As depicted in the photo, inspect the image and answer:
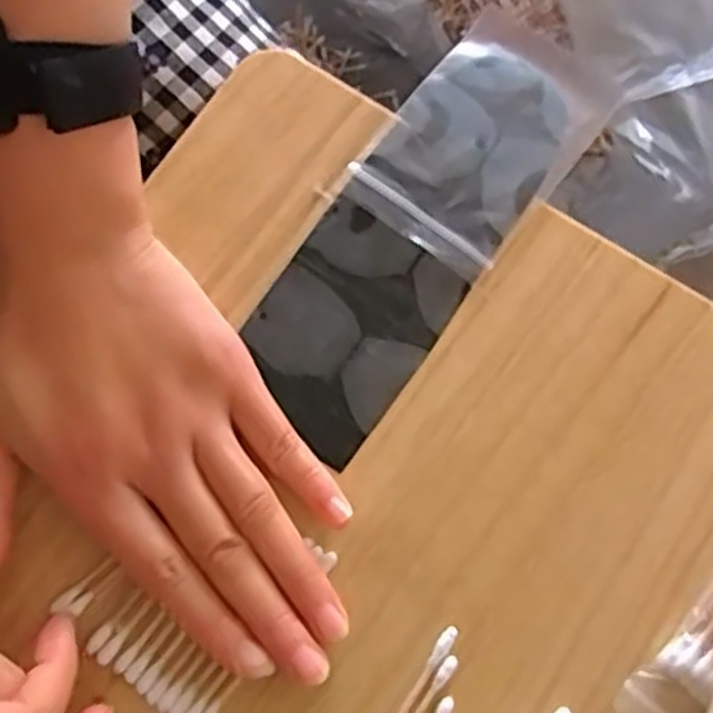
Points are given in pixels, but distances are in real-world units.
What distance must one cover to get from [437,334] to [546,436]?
0.05m

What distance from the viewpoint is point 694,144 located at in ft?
2.42

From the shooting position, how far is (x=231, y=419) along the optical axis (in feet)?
1.02

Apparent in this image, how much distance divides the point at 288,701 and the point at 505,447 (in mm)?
114

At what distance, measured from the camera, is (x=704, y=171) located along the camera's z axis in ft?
2.42

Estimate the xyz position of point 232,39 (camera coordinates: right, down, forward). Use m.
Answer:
(-0.055, -0.139, 0.398)

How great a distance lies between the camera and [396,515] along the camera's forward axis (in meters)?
0.32

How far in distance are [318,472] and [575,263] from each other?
125mm

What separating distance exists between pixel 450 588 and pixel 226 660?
7.8 cm

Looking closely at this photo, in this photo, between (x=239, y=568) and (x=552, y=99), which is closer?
(x=239, y=568)

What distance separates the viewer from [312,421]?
32.8cm

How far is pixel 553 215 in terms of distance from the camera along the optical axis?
1.151 ft

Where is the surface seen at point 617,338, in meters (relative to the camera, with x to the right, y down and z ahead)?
(0.096, -0.007, 0.338)

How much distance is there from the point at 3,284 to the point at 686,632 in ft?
0.82

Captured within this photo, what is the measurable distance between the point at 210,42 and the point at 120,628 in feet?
0.80

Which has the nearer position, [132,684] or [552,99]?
[132,684]

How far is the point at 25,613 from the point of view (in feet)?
0.98

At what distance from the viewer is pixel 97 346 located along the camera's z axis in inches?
11.69

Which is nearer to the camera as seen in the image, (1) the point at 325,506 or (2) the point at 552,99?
(1) the point at 325,506

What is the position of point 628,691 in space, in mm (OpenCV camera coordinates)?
(88, 108, 296)

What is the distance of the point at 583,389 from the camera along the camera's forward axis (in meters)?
0.33
